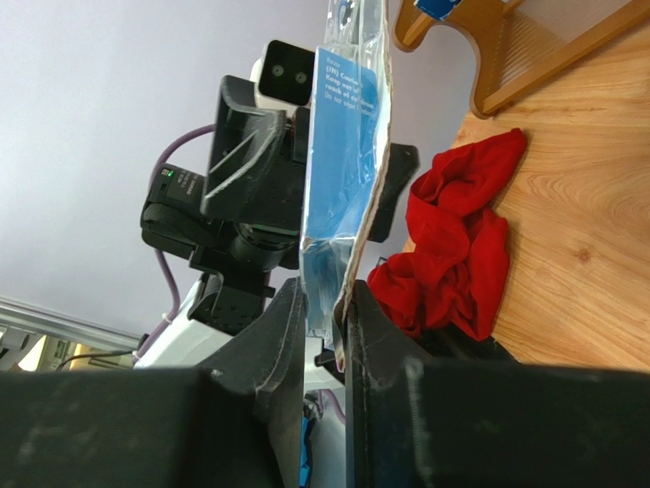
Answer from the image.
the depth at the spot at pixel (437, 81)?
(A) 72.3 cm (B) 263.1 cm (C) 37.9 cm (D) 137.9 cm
A
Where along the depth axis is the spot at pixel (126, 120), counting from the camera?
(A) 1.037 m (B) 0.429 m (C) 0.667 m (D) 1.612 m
C
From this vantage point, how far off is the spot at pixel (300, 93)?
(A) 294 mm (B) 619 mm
A
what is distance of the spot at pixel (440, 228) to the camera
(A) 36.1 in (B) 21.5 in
B
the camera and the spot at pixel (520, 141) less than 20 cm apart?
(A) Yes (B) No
B
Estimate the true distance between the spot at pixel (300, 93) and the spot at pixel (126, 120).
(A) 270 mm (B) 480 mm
B
